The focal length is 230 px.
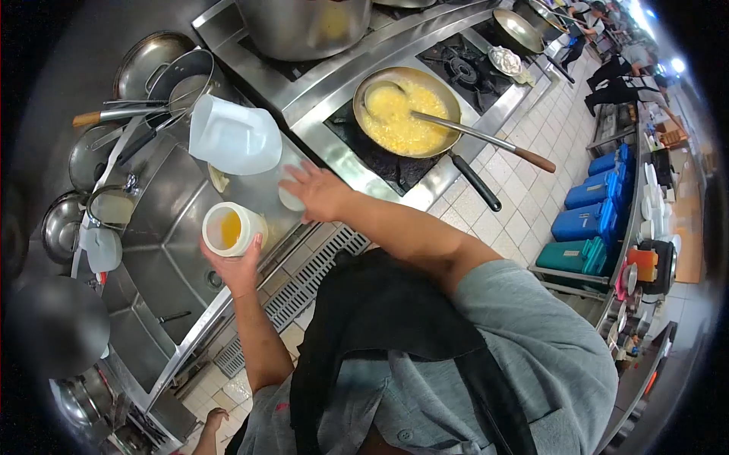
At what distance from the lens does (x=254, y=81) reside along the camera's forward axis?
0.463m

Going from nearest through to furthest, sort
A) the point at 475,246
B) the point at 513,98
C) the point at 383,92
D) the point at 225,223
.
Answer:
the point at 475,246 < the point at 225,223 < the point at 383,92 < the point at 513,98

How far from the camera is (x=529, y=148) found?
4.856 ft

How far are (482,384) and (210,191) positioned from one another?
1.036 meters

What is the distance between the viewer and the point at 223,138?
0.349m

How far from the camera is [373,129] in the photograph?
0.551 meters

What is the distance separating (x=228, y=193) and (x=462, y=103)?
0.740 m

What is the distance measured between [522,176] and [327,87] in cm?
161.0

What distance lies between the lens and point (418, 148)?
55.5 cm

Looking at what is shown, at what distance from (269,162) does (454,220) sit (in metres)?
1.229

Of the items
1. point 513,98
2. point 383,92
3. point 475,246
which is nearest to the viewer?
point 475,246

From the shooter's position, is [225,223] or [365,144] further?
[365,144]

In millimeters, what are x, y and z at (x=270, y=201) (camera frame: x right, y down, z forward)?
(-238, -68, 561)

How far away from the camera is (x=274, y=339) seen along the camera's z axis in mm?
392

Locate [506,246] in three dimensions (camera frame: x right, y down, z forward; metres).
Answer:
(0.983, 0.123, 1.409)

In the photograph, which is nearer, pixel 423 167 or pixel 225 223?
pixel 225 223

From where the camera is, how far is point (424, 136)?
56.0 centimetres

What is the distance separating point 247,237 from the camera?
0.352m

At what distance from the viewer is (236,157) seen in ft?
1.326

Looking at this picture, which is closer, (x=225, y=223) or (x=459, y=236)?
(x=459, y=236)

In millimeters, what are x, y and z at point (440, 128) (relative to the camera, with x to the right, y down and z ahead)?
(202, -266, 561)

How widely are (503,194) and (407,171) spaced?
118.4 centimetres

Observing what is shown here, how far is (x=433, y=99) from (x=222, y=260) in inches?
25.17
